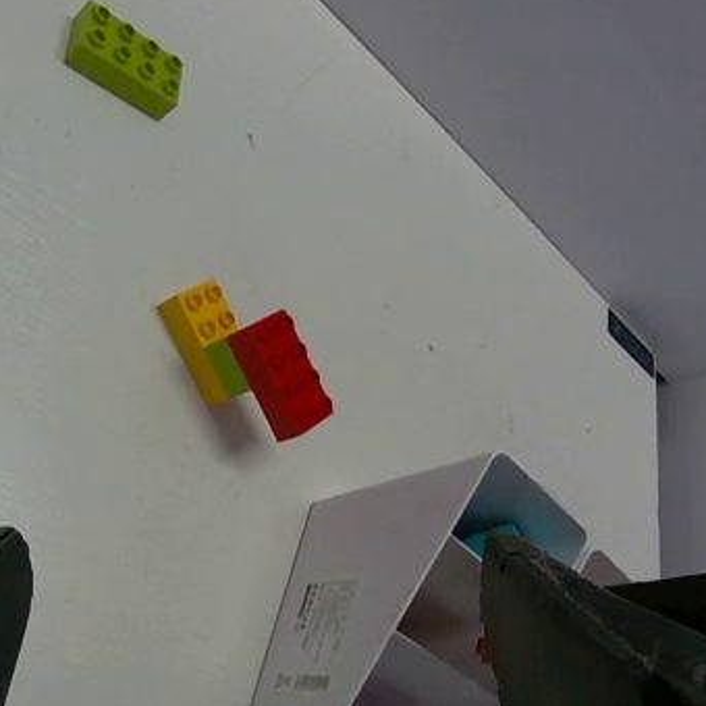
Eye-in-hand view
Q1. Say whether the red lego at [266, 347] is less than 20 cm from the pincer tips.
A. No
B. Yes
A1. A

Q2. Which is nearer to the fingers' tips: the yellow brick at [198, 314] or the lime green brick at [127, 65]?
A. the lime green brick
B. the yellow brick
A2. B

